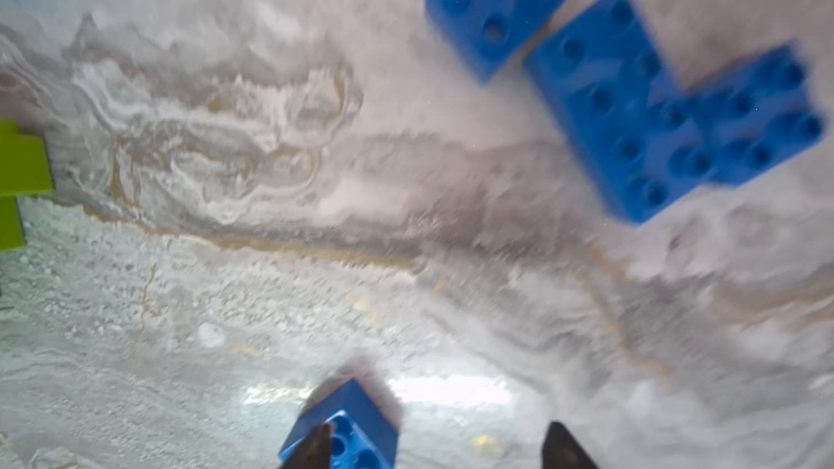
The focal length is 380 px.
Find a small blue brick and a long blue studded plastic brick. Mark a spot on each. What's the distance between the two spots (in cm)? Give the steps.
Small blue brick: at (604, 79), depth ~ 11.4 cm
Long blue studded plastic brick: at (761, 120), depth ~ 11.5 cm
Gap in the image plane ~ 5.0 cm
Depth gap = 11.5 - 11.4 = 0.1 cm
Distance = sqrt(gap in the image plane**2 + depth gap**2) = sqrt(5.0**2 + 0.1**2) = 5.0 cm
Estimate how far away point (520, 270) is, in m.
0.147
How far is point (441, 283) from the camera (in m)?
0.148
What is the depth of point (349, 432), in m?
0.140
